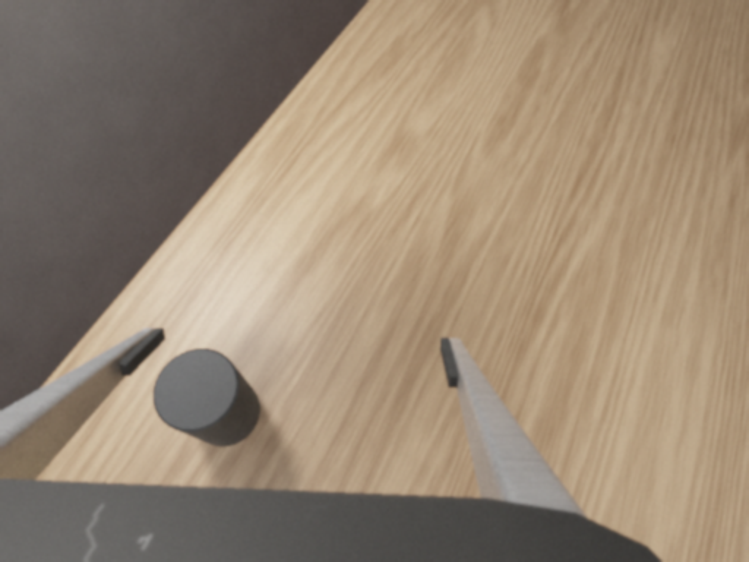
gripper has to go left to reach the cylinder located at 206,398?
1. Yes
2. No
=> 1.
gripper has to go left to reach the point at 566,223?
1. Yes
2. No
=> 2.
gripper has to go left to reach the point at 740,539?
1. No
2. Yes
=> 1.
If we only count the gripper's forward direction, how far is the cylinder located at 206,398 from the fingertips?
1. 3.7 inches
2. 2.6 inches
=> 2.
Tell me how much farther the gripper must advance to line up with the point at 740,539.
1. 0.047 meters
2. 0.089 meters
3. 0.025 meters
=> 2.
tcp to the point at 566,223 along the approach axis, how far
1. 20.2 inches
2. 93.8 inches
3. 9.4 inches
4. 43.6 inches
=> 3.
